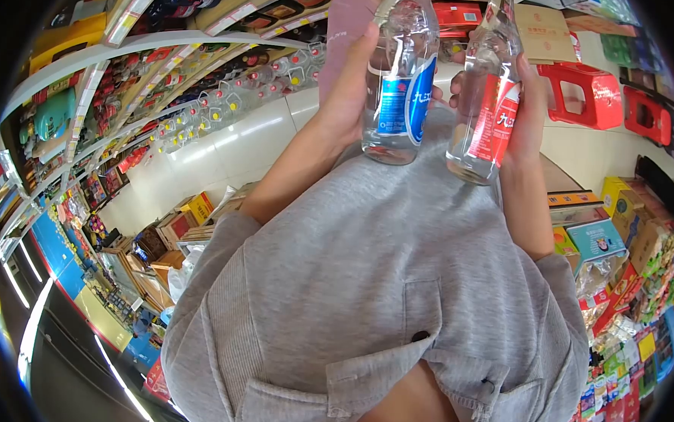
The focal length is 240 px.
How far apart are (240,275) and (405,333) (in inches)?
5.24

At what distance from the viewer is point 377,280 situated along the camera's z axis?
169 millimetres

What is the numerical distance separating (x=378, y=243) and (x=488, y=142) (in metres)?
0.15

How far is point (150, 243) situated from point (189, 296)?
2419mm

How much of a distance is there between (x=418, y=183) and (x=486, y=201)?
0.319ft

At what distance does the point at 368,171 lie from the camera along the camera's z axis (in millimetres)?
238

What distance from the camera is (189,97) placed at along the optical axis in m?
1.26

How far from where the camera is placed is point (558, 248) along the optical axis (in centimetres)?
45.9

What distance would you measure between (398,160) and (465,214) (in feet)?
0.31

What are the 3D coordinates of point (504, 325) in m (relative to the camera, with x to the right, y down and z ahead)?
(0.130, 0.088, 0.131)

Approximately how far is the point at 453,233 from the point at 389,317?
121mm

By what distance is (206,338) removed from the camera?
133 mm

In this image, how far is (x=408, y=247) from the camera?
19.6 centimetres

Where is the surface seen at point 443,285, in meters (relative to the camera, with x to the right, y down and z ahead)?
(0.083, 0.058, 0.163)

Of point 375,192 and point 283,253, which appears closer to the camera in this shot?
point 283,253

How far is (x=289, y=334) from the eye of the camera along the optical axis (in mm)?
142

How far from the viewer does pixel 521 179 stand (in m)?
0.22

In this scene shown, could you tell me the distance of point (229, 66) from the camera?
1070mm

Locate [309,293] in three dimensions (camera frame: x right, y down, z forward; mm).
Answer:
(-21, 60, 163)
